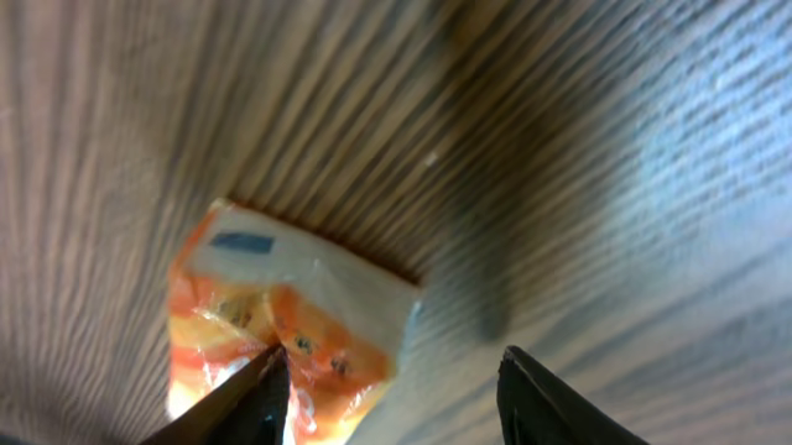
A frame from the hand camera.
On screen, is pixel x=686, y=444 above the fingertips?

no

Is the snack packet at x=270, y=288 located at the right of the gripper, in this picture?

no

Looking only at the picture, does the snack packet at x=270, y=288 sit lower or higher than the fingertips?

higher

